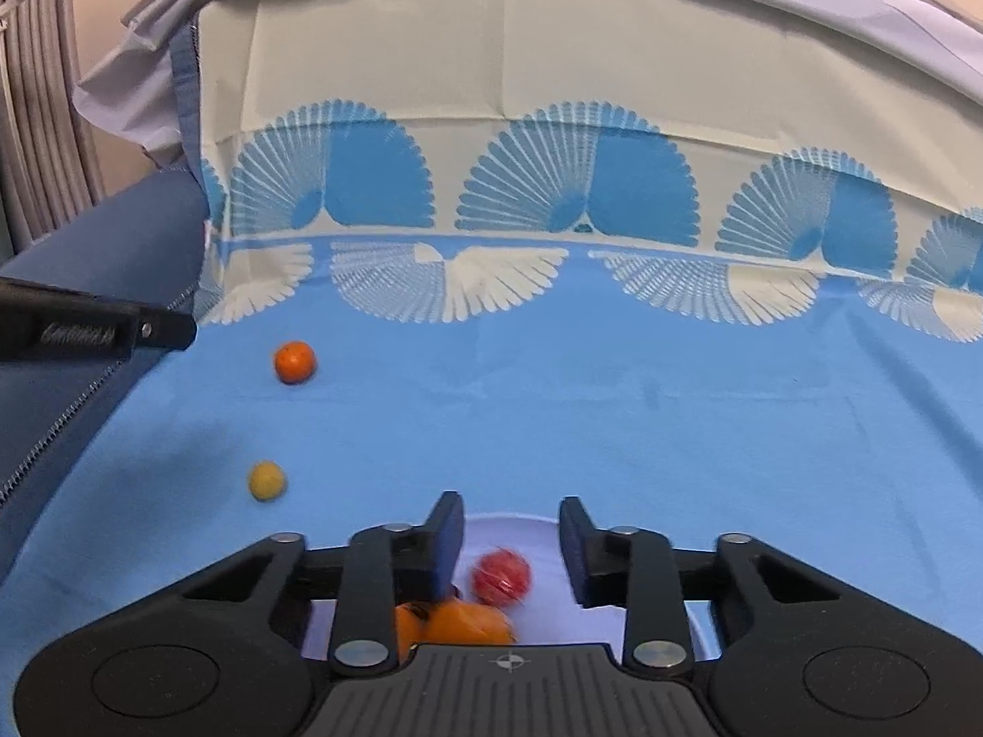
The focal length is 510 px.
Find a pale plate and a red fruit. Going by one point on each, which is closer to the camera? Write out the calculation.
Pale plate: pixel (510, 525), depth ≈ 27.1 cm
Red fruit: pixel (501, 578), depth ≈ 24.1 cm
Comparison: 24.1 < 27.1
Closer to the camera: red fruit
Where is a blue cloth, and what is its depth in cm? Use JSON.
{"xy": [652, 422], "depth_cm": 36.0}
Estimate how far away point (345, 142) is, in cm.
52.0
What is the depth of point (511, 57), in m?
0.472
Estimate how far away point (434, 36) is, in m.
0.463
